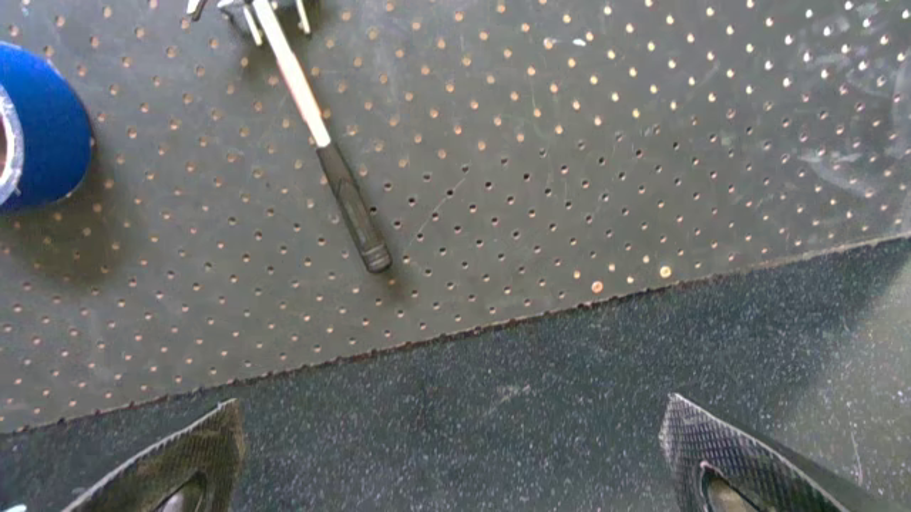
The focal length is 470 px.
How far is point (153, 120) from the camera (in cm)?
27.4
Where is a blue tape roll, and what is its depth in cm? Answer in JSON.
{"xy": [43, 113], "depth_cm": 24.0}
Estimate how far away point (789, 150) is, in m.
0.315
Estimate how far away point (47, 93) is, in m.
0.245
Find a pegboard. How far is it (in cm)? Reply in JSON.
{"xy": [615, 148], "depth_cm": 30.3}
